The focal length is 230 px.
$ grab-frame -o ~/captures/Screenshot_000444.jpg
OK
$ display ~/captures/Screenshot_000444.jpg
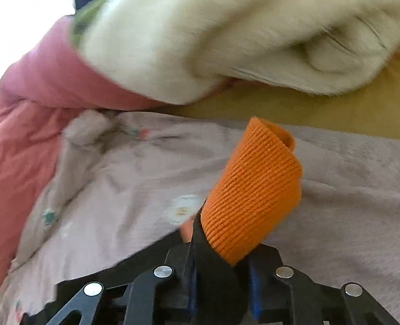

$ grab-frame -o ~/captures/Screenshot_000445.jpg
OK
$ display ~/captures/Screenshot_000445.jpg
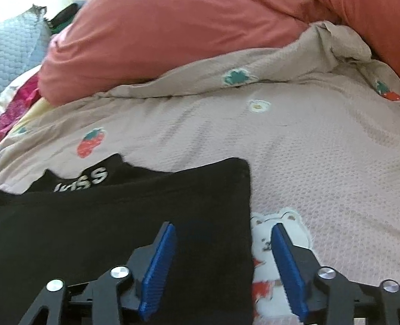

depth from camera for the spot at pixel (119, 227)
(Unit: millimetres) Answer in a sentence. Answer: The distance from the camera to the spot at pixel (119, 227) is 199 millimeters.
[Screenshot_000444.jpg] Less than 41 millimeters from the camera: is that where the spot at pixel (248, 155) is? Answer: No.
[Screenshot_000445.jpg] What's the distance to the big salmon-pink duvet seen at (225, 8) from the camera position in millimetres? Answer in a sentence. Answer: From the lens, the big salmon-pink duvet seen at (225, 8) is about 317 millimeters away.
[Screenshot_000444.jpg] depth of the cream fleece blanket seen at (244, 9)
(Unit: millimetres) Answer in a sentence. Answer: The depth of the cream fleece blanket seen at (244, 9) is 99 millimeters.
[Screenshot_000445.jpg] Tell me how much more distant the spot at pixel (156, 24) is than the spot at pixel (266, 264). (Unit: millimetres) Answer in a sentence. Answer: The additional distance from the camera to the spot at pixel (156, 24), beyond the spot at pixel (266, 264), is 186 millimeters.
